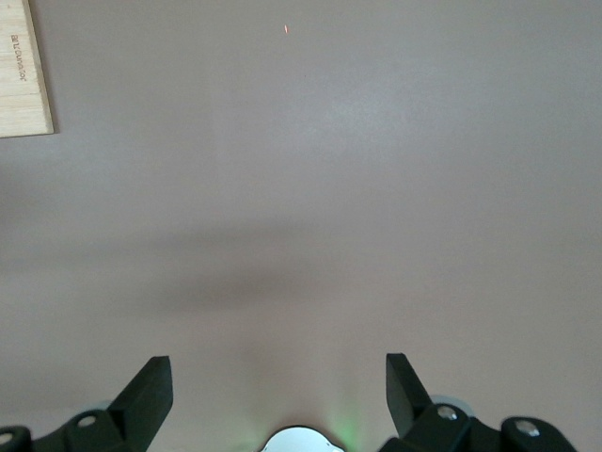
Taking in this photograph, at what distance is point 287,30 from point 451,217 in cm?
42.4

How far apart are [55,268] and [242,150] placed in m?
0.420

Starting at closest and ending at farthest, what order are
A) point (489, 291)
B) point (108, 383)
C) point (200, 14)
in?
point (200, 14) → point (489, 291) → point (108, 383)

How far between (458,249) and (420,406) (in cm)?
59.9

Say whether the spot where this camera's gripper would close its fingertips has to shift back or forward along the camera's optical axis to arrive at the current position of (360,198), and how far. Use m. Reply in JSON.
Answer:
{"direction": "forward", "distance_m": 0.480}

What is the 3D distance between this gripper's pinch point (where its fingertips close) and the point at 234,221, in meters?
0.509

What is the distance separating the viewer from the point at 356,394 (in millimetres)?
722

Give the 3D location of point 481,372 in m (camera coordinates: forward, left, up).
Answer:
(0.708, -0.348, -0.284)

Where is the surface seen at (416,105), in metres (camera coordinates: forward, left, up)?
(0.611, -0.190, 0.205)

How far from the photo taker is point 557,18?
0.581m

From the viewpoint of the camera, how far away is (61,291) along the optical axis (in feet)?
2.249

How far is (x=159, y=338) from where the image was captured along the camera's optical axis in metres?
0.703

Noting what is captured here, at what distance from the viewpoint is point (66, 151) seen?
633 mm

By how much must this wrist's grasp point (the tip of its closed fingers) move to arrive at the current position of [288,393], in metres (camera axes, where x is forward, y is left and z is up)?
(0.559, 0.019, -0.270)

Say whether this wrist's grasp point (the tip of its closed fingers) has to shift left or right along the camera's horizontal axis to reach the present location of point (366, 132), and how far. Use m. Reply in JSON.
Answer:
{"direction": "right", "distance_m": 0.118}

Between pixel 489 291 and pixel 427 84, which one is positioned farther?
pixel 489 291

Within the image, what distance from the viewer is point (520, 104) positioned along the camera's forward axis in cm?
60.8

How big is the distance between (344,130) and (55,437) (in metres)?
0.582

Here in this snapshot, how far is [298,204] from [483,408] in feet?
1.808

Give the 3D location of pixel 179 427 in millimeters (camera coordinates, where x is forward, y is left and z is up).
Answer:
(742, 255, -412)

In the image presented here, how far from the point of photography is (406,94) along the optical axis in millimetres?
608

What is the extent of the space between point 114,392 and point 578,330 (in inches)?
36.16

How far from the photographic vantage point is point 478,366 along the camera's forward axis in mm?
706

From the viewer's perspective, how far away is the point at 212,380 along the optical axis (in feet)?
2.361

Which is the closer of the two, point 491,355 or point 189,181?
point 189,181

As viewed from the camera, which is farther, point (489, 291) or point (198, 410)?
point (198, 410)

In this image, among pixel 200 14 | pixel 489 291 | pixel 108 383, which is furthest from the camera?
pixel 108 383
